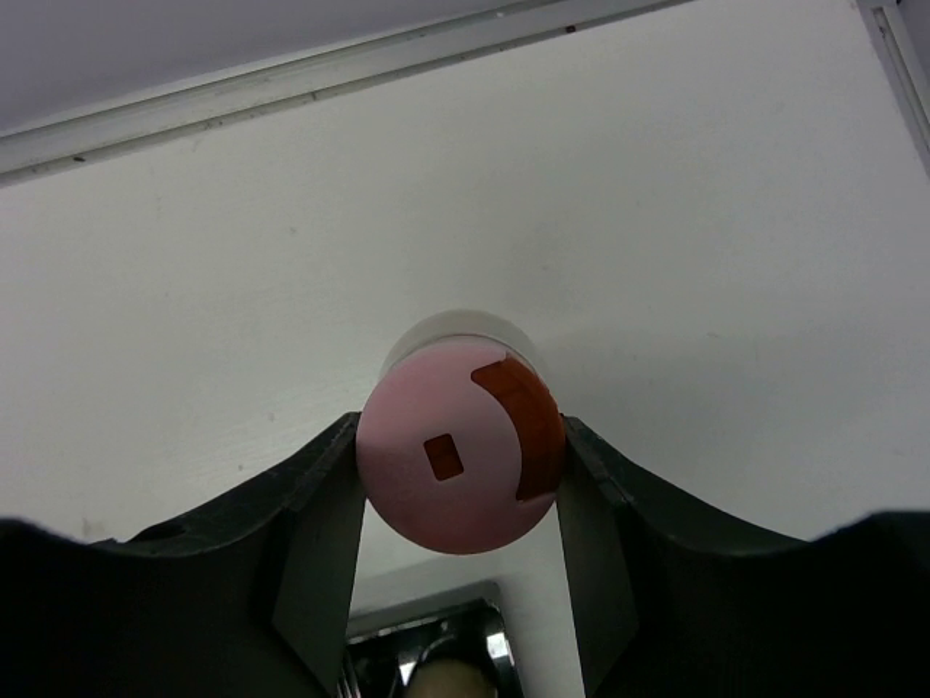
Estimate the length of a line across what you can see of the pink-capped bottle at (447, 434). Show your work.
Real size ~ 4.4 cm
Endpoints: (358, 434), (563, 434)
Apparent size = 563 - 358 = 205 px
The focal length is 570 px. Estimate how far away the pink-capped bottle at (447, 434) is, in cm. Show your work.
Distance = focal length * real size / apparent size = 570 * 4.4 / 205 = 12.2 cm
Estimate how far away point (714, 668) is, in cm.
5.9
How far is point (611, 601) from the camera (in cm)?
9.0
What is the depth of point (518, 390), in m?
0.123
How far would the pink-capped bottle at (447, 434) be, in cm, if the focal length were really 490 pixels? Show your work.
Distance = focal length * real size / apparent size = 490 * 4.4 / 205 = 10.5 cm
